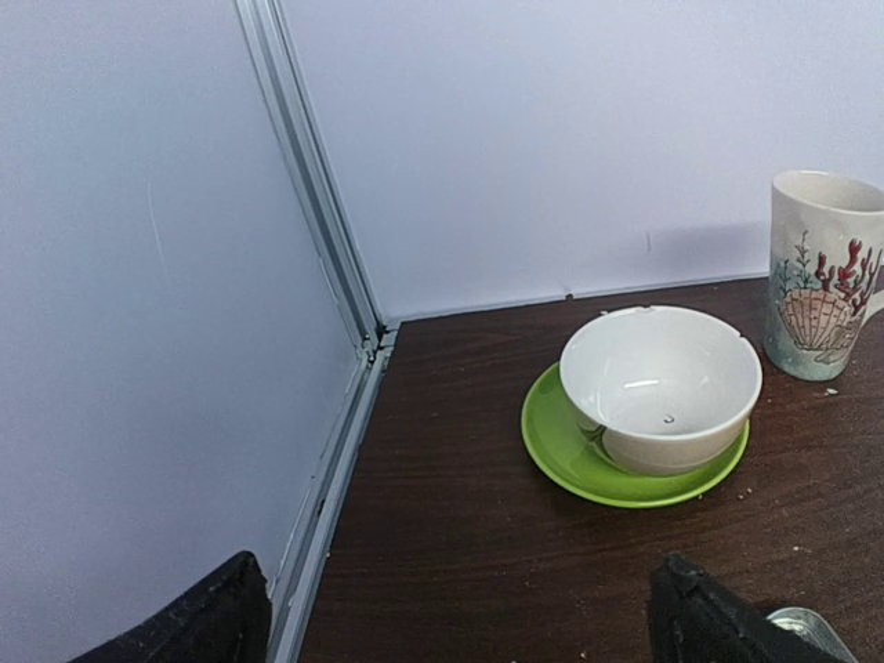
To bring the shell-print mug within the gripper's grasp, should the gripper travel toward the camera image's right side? yes
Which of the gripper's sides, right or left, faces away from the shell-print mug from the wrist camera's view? left
